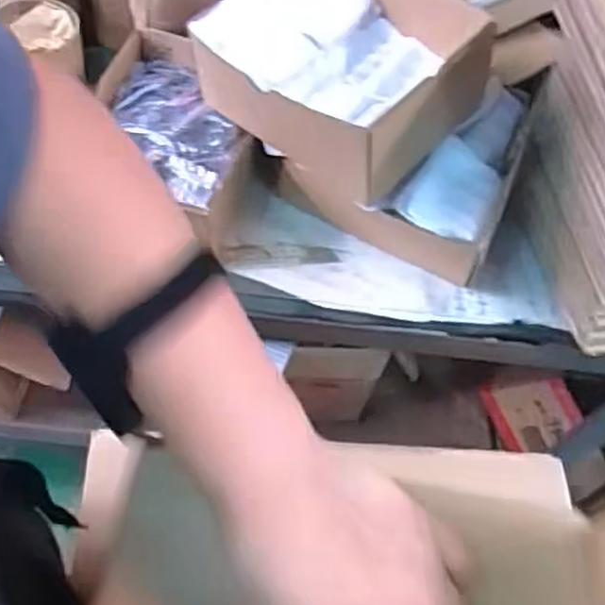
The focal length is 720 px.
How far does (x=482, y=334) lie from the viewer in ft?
2.148

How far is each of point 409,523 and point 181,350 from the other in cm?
12.3

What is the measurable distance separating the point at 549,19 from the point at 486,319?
28.2 centimetres

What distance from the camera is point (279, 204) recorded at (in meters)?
0.688

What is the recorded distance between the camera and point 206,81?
605 millimetres

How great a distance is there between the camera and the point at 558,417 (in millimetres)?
993

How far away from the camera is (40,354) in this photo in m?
0.841

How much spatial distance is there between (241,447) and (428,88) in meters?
0.336

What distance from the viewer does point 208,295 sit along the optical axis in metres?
0.305

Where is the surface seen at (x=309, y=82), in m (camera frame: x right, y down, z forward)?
(0.003, -0.184, 0.589)

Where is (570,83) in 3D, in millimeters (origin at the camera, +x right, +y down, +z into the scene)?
(235, -199, 666)

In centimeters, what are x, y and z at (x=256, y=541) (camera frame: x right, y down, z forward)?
(-2.1, 9.3, 30.0)

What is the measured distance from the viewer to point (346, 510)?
0.309 m

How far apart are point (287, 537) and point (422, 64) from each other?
43.9 cm

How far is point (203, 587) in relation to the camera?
1.128 feet

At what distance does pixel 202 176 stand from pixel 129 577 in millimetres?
350

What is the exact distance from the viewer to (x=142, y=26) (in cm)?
67.4

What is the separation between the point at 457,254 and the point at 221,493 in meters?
0.406
